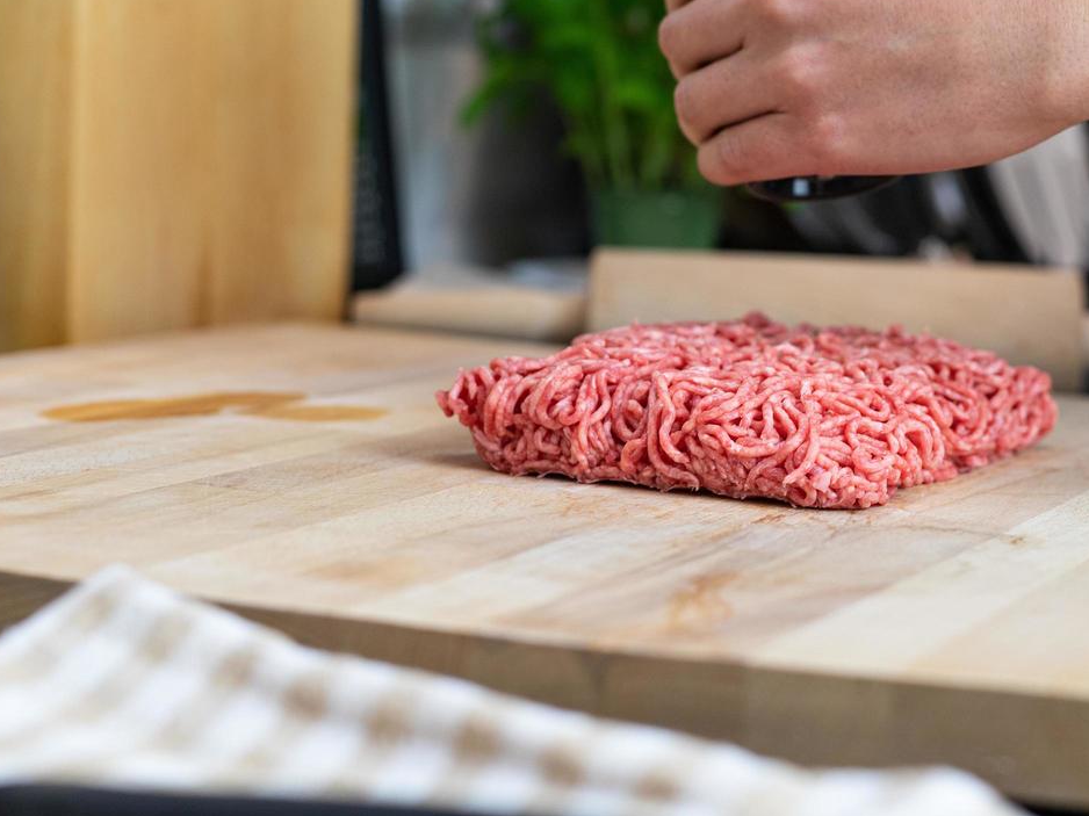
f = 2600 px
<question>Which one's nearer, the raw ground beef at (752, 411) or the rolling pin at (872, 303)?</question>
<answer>the raw ground beef</answer>
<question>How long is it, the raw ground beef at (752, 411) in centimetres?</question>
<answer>20.1 cm</answer>
